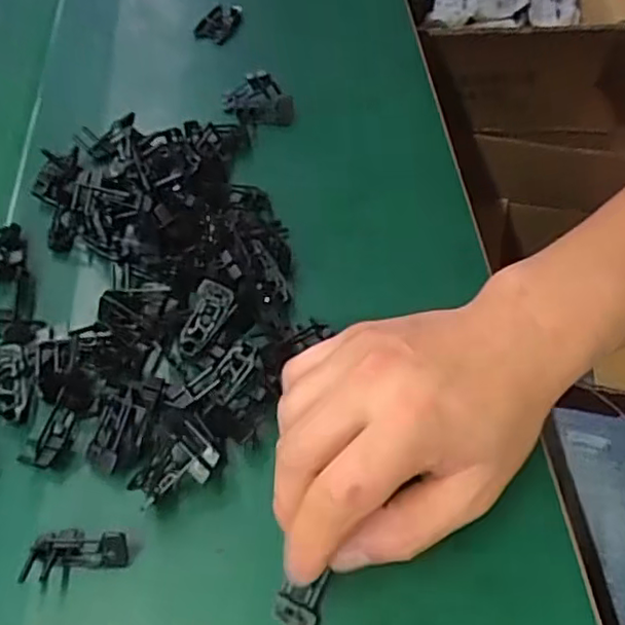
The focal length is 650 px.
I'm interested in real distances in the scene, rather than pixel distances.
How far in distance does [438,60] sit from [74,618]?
2.426ft

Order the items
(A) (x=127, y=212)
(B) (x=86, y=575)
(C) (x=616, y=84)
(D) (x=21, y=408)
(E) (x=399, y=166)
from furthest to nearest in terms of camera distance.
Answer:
(C) (x=616, y=84), (E) (x=399, y=166), (A) (x=127, y=212), (D) (x=21, y=408), (B) (x=86, y=575)

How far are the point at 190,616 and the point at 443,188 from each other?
311 mm

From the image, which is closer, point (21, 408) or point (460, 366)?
point (460, 366)

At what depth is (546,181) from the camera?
38.84 inches

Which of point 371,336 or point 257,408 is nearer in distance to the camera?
point 371,336

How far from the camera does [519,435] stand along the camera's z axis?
0.284 m

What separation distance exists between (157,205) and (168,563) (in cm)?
20.1

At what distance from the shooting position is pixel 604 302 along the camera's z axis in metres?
0.306

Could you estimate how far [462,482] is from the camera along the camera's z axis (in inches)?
10.87

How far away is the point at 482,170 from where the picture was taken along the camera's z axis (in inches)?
41.72

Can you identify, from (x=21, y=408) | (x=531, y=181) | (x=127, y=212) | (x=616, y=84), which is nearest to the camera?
(x=21, y=408)

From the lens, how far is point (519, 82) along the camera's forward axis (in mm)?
935

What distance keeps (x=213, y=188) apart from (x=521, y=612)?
0.291m

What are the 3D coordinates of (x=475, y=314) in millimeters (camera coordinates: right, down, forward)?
(78, 1, 310)

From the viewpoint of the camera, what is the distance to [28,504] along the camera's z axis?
322mm

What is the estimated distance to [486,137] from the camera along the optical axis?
0.908 metres

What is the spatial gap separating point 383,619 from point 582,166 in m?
0.820

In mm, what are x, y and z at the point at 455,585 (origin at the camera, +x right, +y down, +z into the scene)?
(64, 122, 293)

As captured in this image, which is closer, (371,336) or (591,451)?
(371,336)

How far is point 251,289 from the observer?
1.223 ft

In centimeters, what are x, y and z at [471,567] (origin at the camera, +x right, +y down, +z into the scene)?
(7.2, 11.6, 29.6)

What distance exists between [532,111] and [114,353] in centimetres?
86.9
